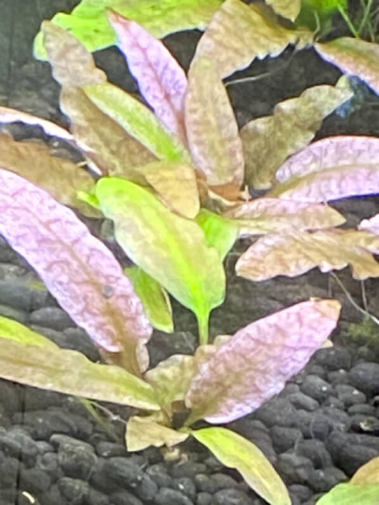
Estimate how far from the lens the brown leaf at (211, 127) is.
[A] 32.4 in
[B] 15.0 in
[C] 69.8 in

B

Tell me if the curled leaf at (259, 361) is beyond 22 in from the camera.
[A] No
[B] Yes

A

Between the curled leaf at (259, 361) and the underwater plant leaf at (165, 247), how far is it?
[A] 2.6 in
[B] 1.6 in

B

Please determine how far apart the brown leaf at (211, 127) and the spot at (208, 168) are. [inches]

0.5 in

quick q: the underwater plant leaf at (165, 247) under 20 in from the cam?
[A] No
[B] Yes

B

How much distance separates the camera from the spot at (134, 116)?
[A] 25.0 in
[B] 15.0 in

B

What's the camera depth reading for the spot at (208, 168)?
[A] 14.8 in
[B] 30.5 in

A

